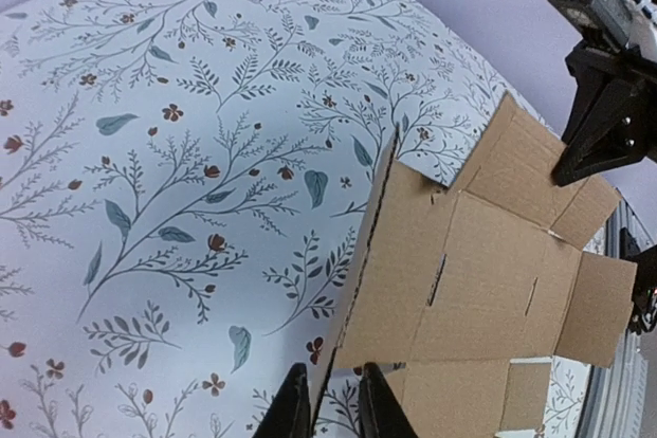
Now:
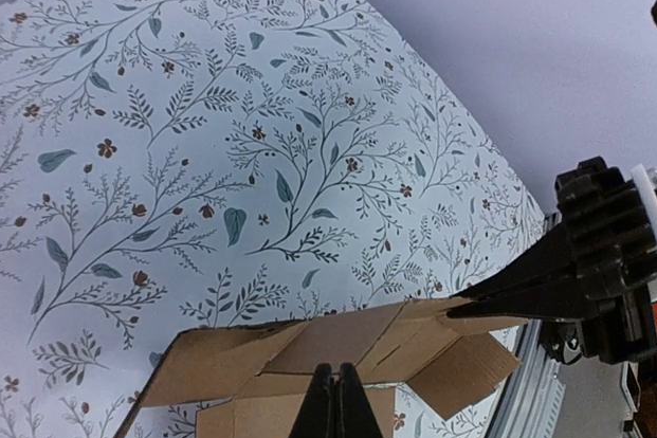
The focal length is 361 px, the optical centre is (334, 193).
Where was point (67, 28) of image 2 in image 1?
[120, 9]
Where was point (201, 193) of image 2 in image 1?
[278, 155]
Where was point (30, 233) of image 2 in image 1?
[86, 196]
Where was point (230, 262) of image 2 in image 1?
[315, 225]
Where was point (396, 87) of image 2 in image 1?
[449, 67]
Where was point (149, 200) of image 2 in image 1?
[222, 161]
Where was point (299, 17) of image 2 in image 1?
[348, 4]
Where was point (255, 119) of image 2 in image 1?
[323, 89]
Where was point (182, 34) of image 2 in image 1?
[239, 15]
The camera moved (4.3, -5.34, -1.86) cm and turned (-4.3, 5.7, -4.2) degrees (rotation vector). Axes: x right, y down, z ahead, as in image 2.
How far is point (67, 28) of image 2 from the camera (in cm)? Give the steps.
In image 1: (120, 9)
Lens distortion: too large to triangulate
Depth by eye ≈ 26.5 cm
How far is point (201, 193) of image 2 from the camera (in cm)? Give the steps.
In image 1: (278, 155)
Lens distortion: small
Corrected for the turn = (278, 155) rotated by (4.3, -5.7, 4.2) degrees = (244, 121)
Shift in y = 121 − 193 = -72 px
Pixels from centre = 121 − 193 = -72 px
Depth = (focal length × move down − pixels from centre × move ahead) ÷ shift = (361 × (-5.34) − (-72) × (-1.86)) ÷ (-72) = (-1927.74 − 133.92) ÷ (-72) = -2061.66 ÷ (-72) = 28.6 cm
